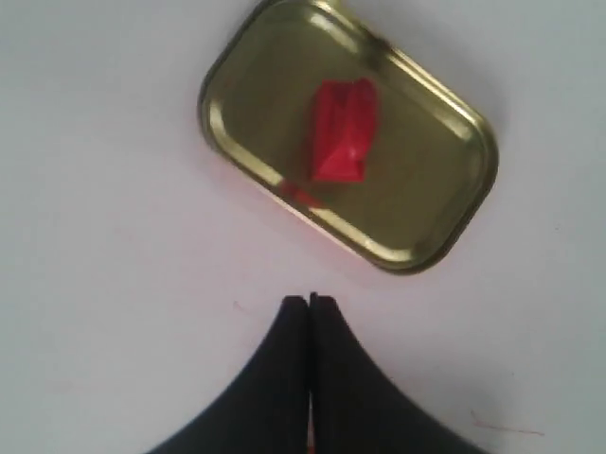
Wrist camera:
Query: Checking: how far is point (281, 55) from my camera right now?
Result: 8.3 inches from the camera.
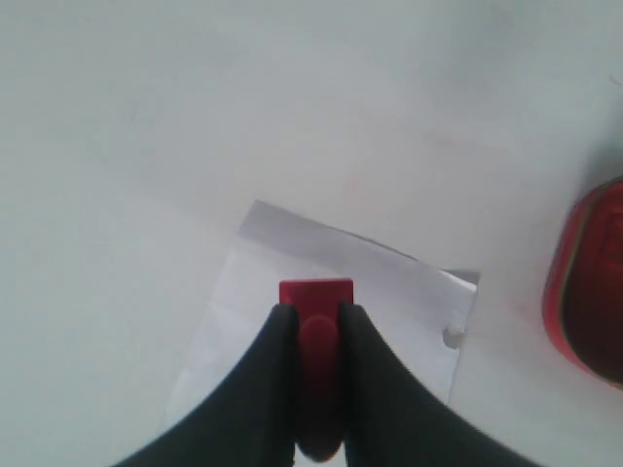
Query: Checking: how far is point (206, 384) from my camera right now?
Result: 8.8 inches from the camera.
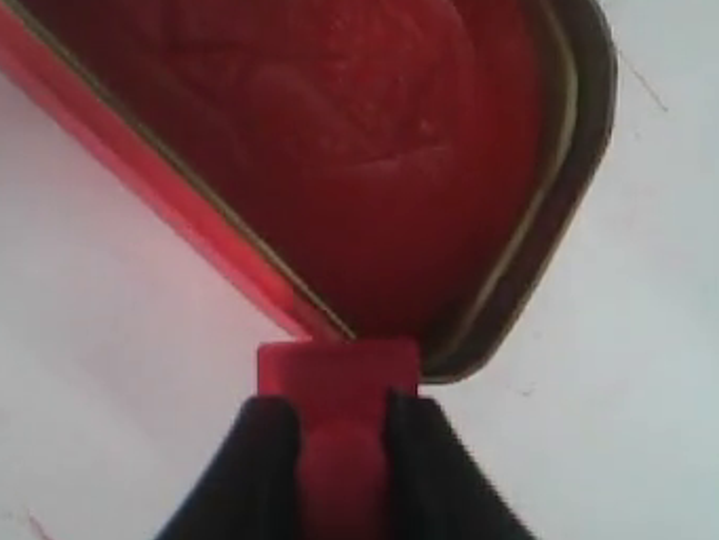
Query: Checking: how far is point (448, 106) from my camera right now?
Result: 7.3 inches from the camera.
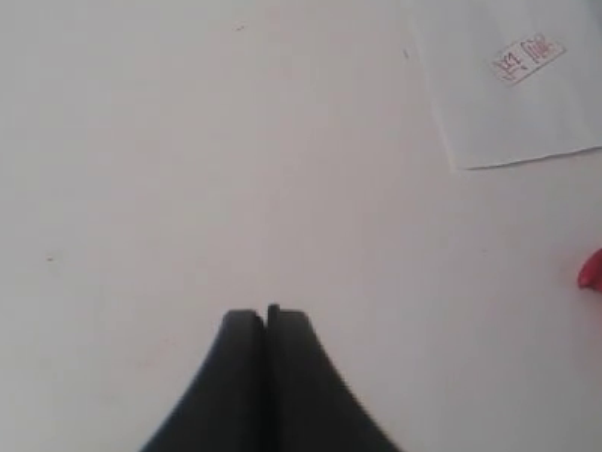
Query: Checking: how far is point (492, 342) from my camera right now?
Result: 13.4 inches from the camera.
